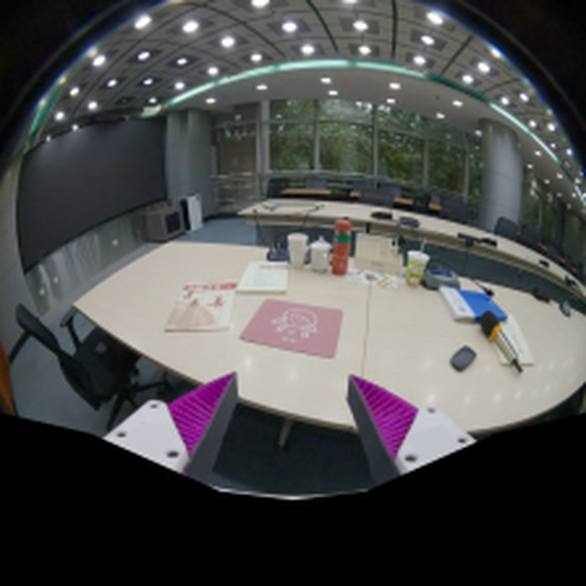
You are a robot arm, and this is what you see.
Determine whether the spot at pixel (187, 244) is positioned at a distance of less than 0.7 meters from the camera. (Y/N)
=> N
I'd like the distance from the camera to the spot at pixel (307, 349). Report lengths in m. Digits only.
=> 0.57
Need depth of the spot at pixel (286, 200) from the camera. Report lengths in m. Digits only.
=> 2.82
Compared with the spot at pixel (419, 320), is the spot at pixel (184, 132) closer to the camera? (Y/N)
=> N
Estimate the distance between the camera and the spot at pixel (304, 173). Report lengths in m. Digits only.
=> 4.86
distance from the spot at pixel (286, 200) to the spot at pixel (419, 320)? Report lengths in m. Digits only.
=> 2.56
Guess how far the spot at pixel (461, 265) is from the lens. Report lengths in m. Digits only.
=> 1.98
